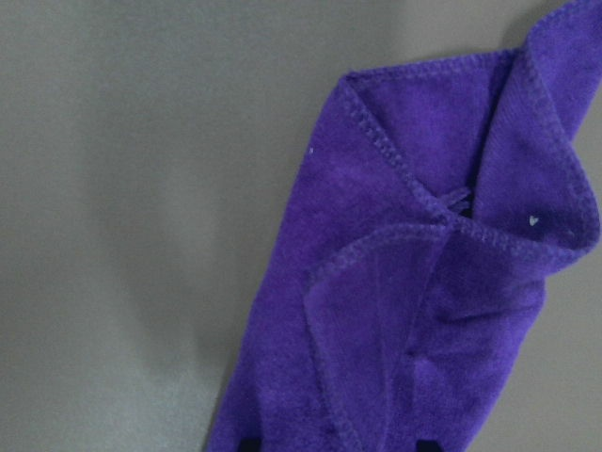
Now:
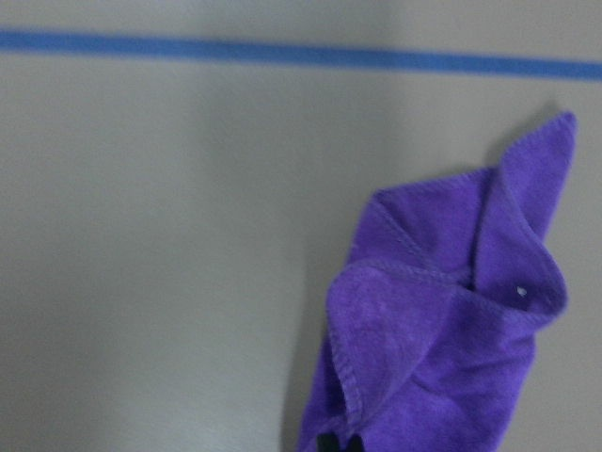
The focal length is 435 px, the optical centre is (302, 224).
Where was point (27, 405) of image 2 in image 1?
out of view
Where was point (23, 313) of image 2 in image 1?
out of view
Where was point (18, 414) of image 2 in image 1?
out of view
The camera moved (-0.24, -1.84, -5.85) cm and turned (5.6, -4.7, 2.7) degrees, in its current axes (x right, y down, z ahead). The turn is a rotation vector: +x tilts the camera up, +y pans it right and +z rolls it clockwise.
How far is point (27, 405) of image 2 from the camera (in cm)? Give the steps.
Same point in image 1: out of view, so can't triangulate
Estimated depth ≈ 19.7 cm
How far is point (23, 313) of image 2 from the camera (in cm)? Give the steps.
Same point in image 1: out of view, so can't triangulate
Estimated depth ≈ 19.5 cm
